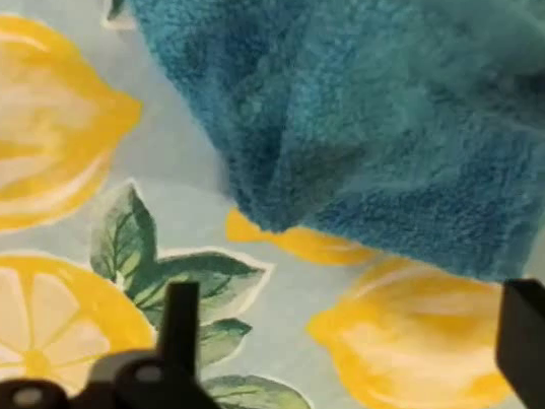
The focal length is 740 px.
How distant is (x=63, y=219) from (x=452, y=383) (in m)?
0.147

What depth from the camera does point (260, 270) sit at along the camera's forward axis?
9.68 inches

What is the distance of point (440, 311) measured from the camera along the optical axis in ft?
0.844

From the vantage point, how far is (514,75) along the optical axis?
200 mm

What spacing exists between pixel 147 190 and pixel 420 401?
0.125 meters

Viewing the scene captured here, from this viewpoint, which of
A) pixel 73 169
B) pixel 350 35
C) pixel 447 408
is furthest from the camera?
pixel 447 408

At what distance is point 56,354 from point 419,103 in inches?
5.81

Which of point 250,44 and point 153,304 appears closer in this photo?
point 250,44

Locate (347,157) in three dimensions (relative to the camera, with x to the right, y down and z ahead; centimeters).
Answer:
(2.0, -1.3, 20.5)

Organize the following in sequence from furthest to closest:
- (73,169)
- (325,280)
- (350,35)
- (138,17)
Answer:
(325,280)
(73,169)
(138,17)
(350,35)

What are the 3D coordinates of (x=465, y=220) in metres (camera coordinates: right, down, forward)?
(0.057, 0.005, 0.227)

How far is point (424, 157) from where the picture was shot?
0.214 metres

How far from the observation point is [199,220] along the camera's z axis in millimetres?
238

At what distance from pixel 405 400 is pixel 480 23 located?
0.138m

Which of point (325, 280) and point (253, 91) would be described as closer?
point (253, 91)

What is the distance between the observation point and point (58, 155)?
22.7 centimetres

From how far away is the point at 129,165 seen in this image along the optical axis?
0.230 metres

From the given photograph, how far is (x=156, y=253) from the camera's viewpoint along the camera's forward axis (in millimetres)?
241

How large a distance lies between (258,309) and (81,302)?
60 millimetres

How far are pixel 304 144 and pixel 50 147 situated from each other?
3.21 inches

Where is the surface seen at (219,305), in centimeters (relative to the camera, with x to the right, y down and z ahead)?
(-1.8, 3.4, 25.0)

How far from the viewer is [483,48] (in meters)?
0.195

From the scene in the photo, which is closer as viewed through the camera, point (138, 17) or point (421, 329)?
point (138, 17)
